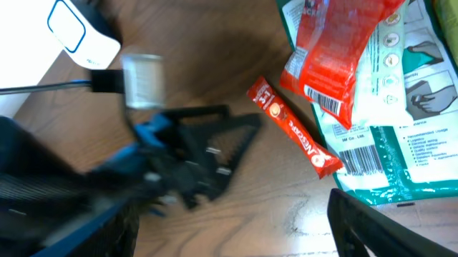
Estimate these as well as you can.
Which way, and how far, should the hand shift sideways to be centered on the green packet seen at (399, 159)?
That's 176mm to the right.

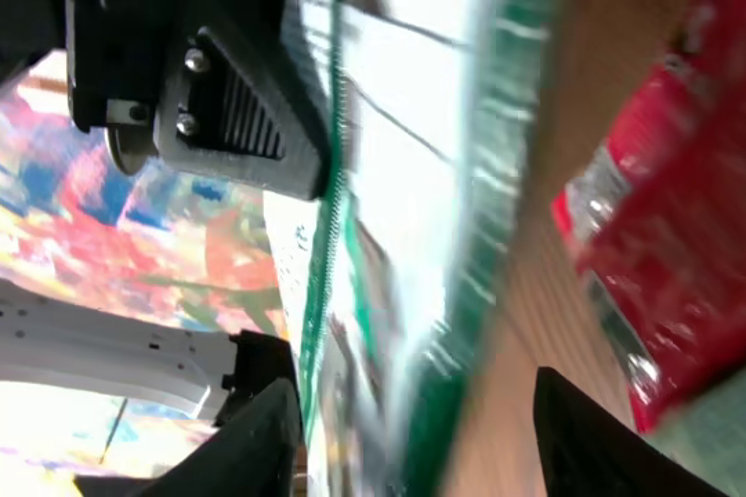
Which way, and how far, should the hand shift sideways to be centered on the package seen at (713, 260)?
That's 89mm to the right.

